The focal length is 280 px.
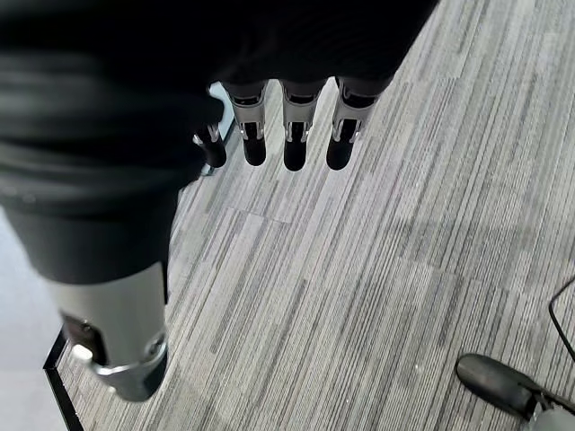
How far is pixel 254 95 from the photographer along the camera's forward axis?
12.7cm

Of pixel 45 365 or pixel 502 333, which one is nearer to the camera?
pixel 502 333

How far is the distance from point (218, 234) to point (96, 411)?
0.834 m

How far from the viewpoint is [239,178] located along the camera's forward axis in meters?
1.030

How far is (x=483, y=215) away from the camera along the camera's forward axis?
1.858ft

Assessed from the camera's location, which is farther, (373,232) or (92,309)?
(373,232)

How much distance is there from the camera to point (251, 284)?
2.767 feet

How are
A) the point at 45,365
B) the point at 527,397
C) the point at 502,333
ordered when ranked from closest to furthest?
the point at 527,397 < the point at 502,333 < the point at 45,365

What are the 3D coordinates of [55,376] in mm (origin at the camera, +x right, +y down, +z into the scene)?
(-1022, 693, 1328)

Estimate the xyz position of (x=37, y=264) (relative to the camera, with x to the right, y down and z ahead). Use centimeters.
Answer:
(-5.3, 0.8, 6.4)

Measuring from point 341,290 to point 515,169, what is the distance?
0.427m

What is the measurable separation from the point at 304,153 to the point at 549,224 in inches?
22.78

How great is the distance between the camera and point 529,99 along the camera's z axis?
589mm

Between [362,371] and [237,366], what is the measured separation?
347 mm

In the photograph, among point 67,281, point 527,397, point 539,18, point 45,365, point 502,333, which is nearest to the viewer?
point 67,281

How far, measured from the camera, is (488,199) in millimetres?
572

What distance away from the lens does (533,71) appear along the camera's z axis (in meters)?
0.601

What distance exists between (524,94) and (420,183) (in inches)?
10.53

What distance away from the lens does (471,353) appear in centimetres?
50.6

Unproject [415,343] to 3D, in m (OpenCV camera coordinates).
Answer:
(0.277, 0.225, 0.559)

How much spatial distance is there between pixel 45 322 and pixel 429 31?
1.843 metres

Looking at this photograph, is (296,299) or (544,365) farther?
(296,299)

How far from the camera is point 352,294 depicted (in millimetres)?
659
